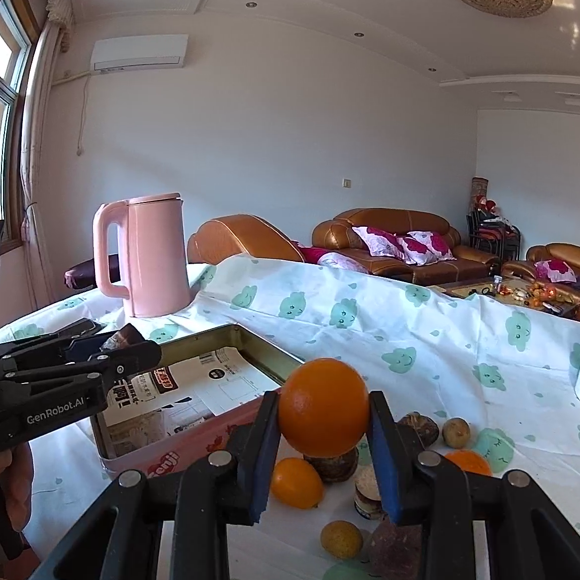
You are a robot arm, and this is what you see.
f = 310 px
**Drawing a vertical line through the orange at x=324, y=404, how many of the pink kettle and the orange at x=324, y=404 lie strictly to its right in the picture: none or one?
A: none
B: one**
A

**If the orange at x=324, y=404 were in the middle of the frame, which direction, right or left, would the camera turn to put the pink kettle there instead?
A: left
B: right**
A

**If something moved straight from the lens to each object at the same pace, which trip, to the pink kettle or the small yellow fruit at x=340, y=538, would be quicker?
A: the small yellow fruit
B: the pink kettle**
A

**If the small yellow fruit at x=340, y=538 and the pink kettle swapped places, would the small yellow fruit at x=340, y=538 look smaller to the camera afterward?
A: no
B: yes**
B

